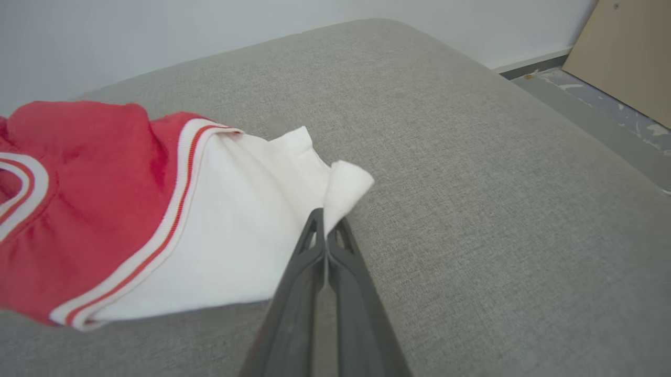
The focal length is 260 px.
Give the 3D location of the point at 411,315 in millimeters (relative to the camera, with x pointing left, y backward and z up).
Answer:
(-37, -129, -54)

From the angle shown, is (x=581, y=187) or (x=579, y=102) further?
(x=579, y=102)

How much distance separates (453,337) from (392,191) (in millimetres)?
89

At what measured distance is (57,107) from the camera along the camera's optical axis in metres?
0.165

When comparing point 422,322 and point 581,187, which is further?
point 581,187

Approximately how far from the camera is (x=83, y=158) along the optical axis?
159 mm

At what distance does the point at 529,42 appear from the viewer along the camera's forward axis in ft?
2.384

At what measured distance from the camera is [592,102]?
0.761m

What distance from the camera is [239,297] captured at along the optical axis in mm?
134

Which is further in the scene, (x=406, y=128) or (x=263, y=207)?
(x=406, y=128)

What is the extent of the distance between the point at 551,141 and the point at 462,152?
0.237 feet

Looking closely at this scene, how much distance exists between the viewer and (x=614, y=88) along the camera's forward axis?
0.747 meters

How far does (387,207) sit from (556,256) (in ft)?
0.316

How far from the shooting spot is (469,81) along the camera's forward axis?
24.6 cm

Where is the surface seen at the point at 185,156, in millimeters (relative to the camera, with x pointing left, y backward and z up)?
(91, -155, 31)

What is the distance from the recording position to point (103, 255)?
13.5 centimetres

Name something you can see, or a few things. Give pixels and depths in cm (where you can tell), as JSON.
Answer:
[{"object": "tan board", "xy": [624, 52]}, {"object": "floor", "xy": [603, 110], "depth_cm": 73.2}]

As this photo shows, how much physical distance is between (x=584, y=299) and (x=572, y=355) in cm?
3.0
